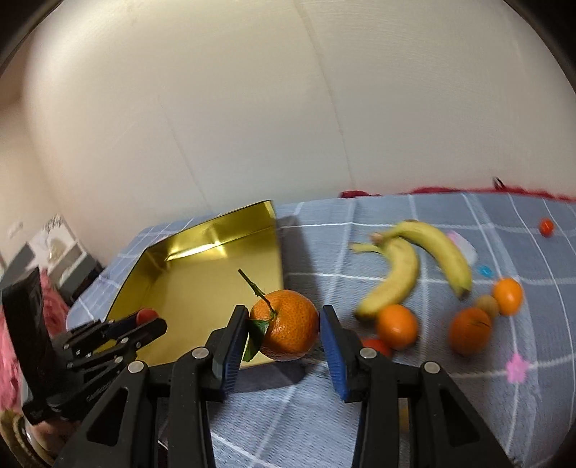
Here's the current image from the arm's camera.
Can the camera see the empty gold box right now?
Yes
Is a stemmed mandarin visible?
Yes
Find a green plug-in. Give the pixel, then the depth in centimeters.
No green plug-in in this image
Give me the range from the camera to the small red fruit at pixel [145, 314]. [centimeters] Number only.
17.9
